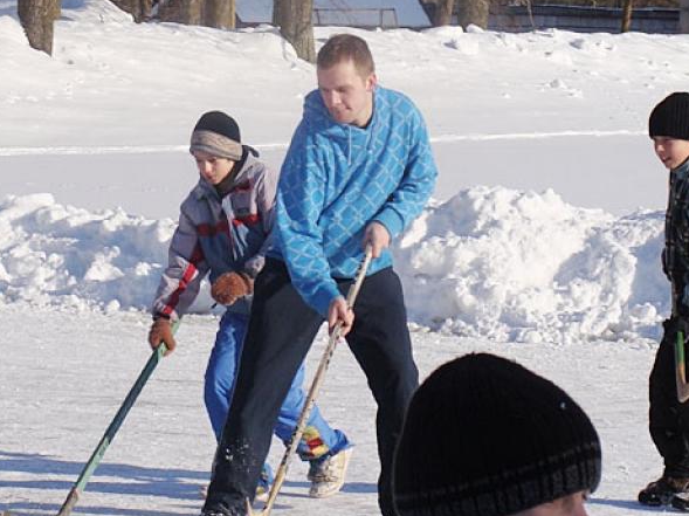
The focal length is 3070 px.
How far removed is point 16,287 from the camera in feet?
63.4

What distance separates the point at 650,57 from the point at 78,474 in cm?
4585

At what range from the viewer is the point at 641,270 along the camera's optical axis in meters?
17.6

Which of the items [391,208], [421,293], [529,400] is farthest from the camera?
[421,293]

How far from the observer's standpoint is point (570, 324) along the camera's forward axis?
16.9 meters

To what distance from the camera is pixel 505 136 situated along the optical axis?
3768 centimetres

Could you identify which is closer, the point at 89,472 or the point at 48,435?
the point at 89,472

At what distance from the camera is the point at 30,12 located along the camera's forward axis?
46.6 metres

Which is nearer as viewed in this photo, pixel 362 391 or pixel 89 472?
pixel 89 472

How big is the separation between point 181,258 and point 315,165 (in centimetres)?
129

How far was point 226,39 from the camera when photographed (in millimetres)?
51697

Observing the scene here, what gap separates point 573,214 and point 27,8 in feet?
93.9

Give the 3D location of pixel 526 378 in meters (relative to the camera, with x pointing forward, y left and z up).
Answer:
(3.06, -0.18, -0.12)

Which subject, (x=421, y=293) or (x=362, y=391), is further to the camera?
(x=421, y=293)

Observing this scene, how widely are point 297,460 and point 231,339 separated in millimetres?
1737

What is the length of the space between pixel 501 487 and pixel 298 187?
618cm

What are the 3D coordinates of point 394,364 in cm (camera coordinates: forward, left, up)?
(942, -15, -33)

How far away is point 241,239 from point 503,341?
6.77 m

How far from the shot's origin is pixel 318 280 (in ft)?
29.4

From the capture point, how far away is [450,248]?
18.1 m

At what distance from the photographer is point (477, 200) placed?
19.0m

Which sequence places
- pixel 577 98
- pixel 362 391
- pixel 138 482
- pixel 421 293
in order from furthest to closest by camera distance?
pixel 577 98
pixel 421 293
pixel 362 391
pixel 138 482

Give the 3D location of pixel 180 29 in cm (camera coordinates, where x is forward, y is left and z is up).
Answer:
(5279, 282, 392)
